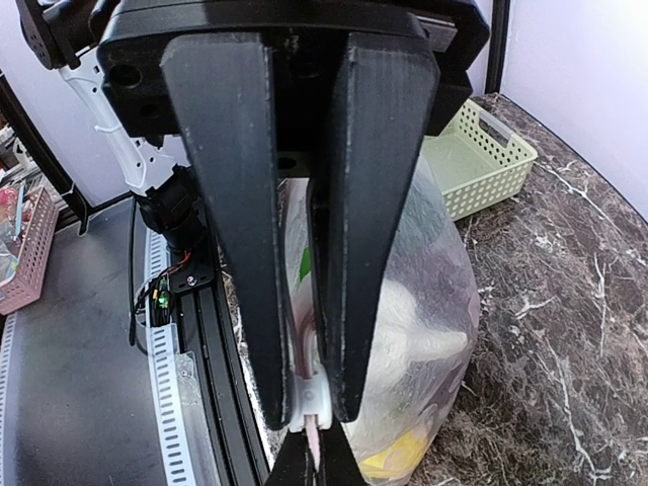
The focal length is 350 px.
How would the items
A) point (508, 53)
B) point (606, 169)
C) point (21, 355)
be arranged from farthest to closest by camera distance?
point (508, 53)
point (606, 169)
point (21, 355)

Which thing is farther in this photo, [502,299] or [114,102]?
[502,299]

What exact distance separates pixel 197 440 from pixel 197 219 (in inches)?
12.65

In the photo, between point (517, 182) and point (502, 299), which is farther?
point (517, 182)

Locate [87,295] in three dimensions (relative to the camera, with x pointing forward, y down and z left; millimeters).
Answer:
(508, 89, 392)

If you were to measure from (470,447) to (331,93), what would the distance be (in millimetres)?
375

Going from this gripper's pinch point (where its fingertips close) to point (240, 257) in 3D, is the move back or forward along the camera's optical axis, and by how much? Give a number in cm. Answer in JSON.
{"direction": "back", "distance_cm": 3.5}

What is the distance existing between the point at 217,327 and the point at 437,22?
17.14 inches

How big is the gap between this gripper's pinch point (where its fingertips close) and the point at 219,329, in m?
0.373

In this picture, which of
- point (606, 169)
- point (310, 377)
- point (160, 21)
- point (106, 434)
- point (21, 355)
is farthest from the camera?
point (606, 169)

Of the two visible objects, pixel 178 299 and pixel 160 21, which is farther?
pixel 178 299

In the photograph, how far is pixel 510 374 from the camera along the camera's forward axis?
341 mm

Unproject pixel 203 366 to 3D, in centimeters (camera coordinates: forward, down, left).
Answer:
(40.7, 15.5, 14.1)

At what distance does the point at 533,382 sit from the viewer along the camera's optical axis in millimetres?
328

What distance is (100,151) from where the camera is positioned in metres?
0.588

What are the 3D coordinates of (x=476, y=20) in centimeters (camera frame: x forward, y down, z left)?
(6.9, -5.7, -4.1)

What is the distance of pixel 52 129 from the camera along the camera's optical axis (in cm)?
50.6

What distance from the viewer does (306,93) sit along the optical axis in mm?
78

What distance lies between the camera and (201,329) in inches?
17.63

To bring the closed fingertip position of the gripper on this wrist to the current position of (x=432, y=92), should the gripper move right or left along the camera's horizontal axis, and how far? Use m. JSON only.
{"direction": "right", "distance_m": 0.022}

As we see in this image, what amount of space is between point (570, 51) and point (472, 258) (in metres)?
0.491

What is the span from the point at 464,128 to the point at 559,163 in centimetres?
20.2

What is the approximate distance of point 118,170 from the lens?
63.3cm

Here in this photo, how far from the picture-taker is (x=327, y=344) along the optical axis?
0.071m

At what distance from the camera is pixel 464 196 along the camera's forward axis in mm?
443

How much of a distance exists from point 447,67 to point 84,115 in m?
0.673

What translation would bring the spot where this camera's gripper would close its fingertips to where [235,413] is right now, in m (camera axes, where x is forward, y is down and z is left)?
(0.270, 0.145, 0.092)
